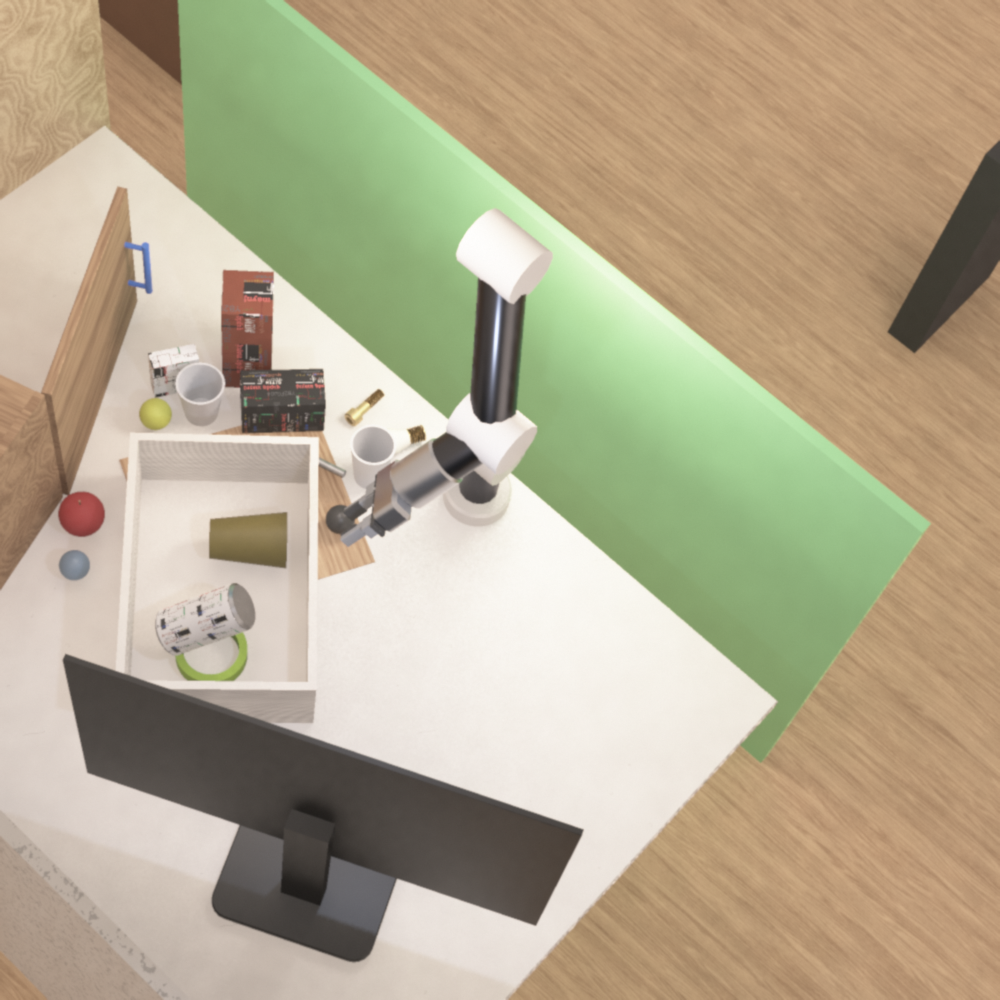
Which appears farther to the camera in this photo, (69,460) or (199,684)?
(69,460)

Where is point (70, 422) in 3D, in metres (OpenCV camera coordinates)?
(-0.590, -0.106, 2.605)

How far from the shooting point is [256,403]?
8.927 feet

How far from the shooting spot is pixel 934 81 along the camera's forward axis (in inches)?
160.20

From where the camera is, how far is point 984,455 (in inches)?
143.37

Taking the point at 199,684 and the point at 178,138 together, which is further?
the point at 178,138

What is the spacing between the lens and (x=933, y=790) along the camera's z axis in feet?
10.85

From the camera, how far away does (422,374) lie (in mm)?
3229

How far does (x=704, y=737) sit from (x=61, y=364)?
1.01 metres

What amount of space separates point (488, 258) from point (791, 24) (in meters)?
2.20

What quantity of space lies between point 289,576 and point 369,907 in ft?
1.61

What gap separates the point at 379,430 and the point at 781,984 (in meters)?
1.17

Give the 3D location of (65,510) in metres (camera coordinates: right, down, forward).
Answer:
(-0.604, 0.015, 2.638)

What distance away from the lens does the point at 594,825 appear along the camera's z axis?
2.57 m

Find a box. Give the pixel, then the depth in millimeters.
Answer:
(282, 400), 2728 millimeters

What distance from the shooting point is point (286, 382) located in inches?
107.99

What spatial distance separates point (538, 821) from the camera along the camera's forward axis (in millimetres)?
2031

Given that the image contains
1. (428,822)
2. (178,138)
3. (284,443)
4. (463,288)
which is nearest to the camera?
(428,822)
